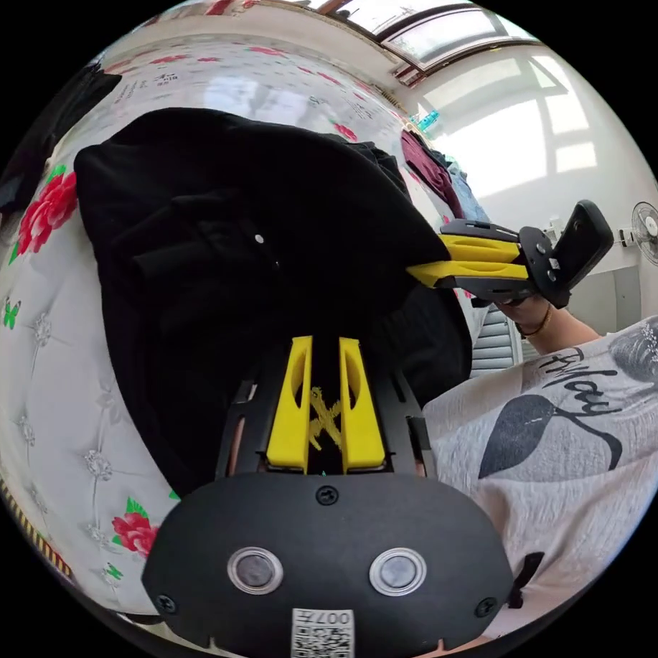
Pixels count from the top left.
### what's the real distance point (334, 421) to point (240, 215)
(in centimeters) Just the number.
21.7

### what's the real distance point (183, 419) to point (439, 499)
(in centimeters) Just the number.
16.7

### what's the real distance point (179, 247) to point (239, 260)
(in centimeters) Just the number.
4.9

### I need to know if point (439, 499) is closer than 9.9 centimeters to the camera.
Yes

